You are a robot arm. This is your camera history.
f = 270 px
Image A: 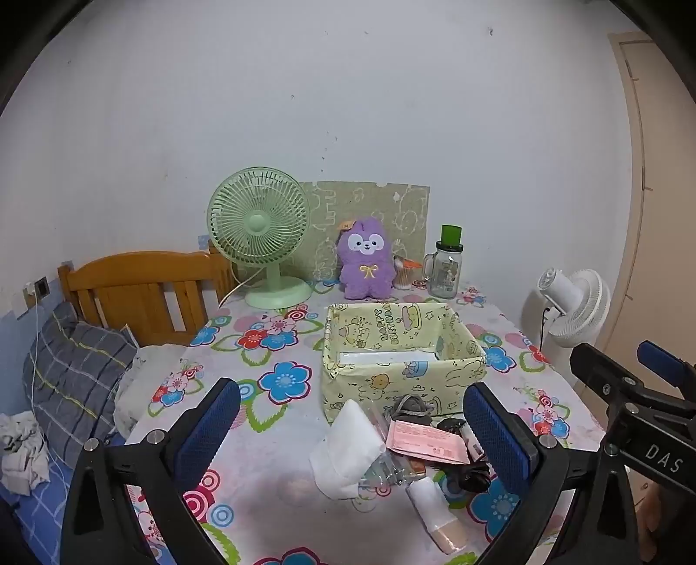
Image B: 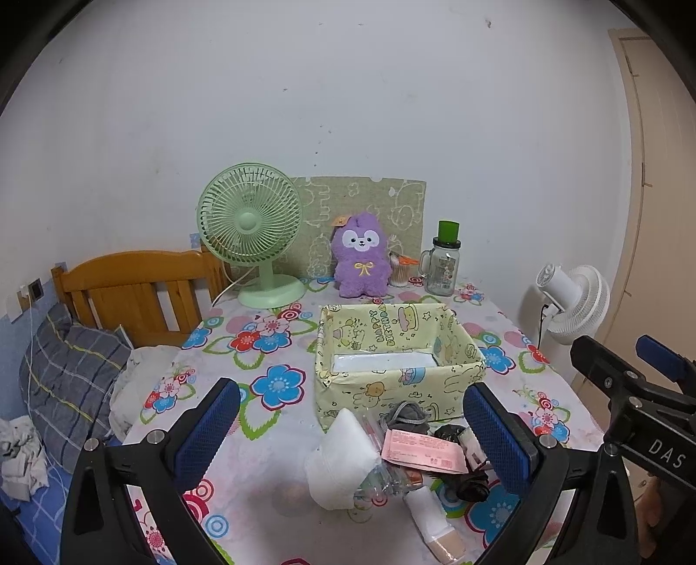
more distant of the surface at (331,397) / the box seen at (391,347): the box seen at (391,347)
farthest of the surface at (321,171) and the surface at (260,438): the surface at (321,171)
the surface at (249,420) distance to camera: 0.32 meters
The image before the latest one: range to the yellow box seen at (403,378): 0.29 meters
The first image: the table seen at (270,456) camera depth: 0.27 meters
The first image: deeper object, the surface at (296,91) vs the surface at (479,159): the surface at (479,159)
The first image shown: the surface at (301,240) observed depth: 0.56 meters
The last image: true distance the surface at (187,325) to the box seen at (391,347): 0.71 meters
